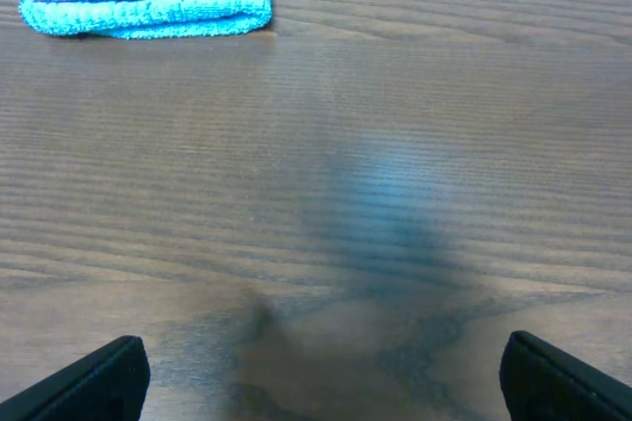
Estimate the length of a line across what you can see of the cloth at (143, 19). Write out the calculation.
Physical size ~ 15.8 cm
Edge pixels: (24, 19), (268, 19)
Size in the image = 268 - 24 = 244 px
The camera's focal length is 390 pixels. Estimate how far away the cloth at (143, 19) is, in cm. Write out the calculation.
Distance from the camera = focal length * physical size / size in the image = 390 * 15.8 / 244 = 25.3 cm
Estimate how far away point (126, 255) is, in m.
0.19
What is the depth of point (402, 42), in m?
0.27
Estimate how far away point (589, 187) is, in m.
0.21
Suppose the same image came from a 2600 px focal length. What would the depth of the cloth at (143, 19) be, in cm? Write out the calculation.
Distance from the camera = focal length * physical size / size in the image = 2600 * 15.8 / 244 = 168.4 cm
